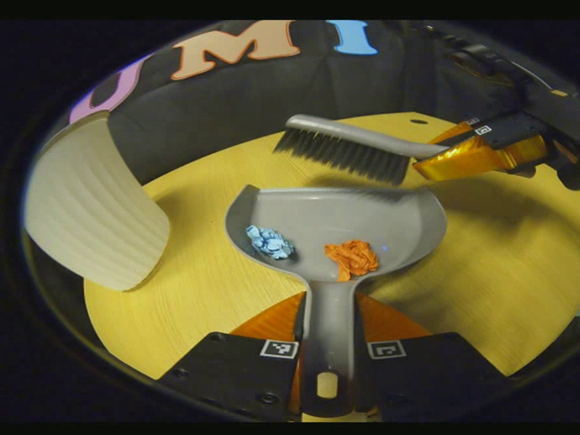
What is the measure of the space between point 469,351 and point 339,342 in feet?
0.228

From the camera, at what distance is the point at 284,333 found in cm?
8.6

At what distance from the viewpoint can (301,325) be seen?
0.306 ft

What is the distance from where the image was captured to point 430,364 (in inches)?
1.68

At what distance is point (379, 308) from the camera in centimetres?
10.2

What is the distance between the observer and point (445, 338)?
55mm

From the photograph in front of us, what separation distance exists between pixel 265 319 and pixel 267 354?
0.037 m

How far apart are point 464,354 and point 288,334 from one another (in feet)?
0.261

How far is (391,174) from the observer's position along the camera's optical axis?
182mm

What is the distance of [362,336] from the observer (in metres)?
0.077

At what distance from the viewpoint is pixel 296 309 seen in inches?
4.35

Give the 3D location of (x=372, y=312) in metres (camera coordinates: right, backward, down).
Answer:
(0.044, -0.099, 0.061)

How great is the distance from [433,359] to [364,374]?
0.028 metres

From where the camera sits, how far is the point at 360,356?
0.061 meters

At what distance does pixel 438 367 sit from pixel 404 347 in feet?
0.062

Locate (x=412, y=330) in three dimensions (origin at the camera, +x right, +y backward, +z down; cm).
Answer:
(5.8, -7.6, 6.5)

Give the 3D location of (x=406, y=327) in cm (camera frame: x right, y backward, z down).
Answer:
(5.6, -7.9, 6.4)
